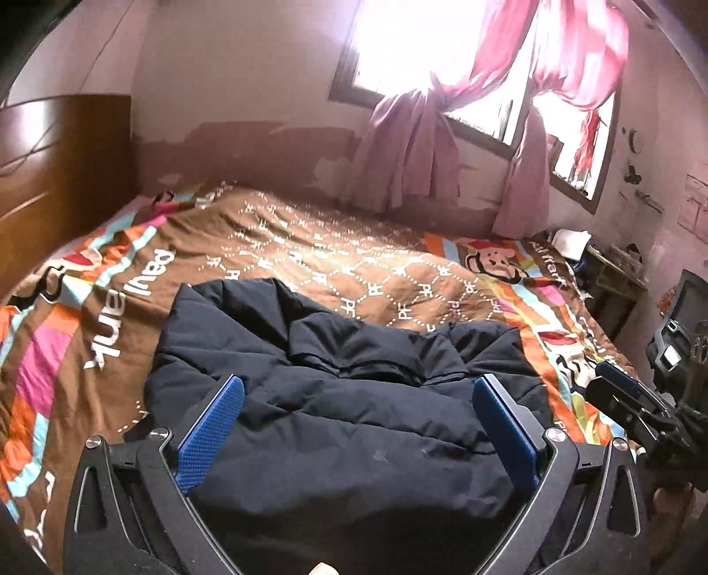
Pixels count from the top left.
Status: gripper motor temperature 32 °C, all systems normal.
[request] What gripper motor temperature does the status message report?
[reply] The status message reports a gripper motor temperature of 32 °C.
[request] Distance of point (257,474) from the lens? Answer in a sentence.
[reply] It's about 15.0 cm away.
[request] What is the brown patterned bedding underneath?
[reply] The brown patterned bedding is underneath a dark padded garment.
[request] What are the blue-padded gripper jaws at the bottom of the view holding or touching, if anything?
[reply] Nothing clearly gripped; they are open over the dark padded garment
[request] in the picture how much farther away point (498,208) is than point (316,337)
Tell me briefly.
[reply] 82.9 cm farther.
[request] Is it point (325,215) or the dark navy padded jacket seen at (336,398) that's closer to the camera? Answer in a sentence.
[reply] The dark navy padded jacket seen at (336,398) is closer.
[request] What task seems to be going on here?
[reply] Someone seems to be using grippers to handle or fold a dark padded garment on a bed.
[request] Where along the depth axis is point (436,171), counting from the camera? Answer in a sentence.
[reply] That's 98.4 cm.
